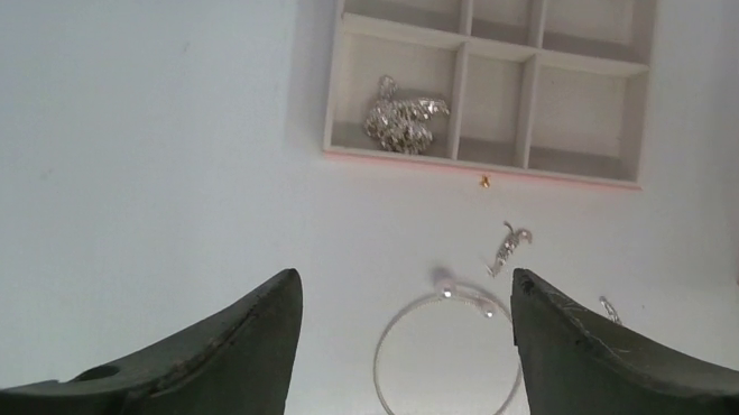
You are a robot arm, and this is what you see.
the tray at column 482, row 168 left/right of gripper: Right
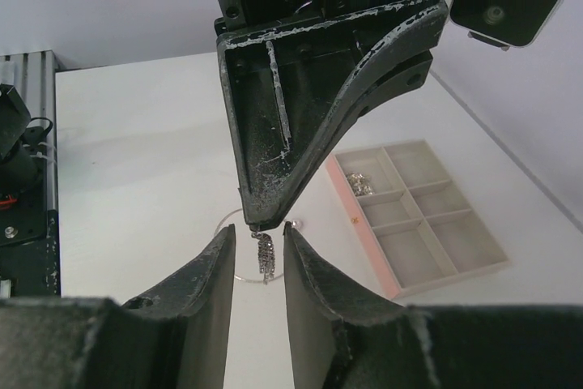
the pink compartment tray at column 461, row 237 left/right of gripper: Right
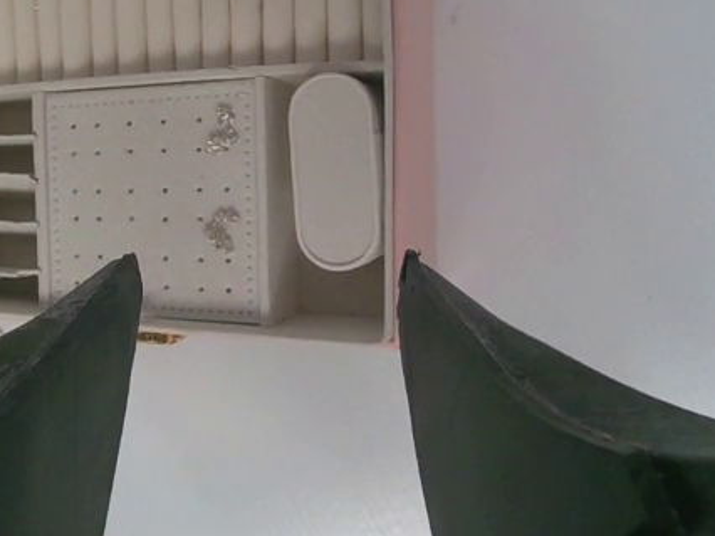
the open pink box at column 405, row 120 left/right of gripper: Right
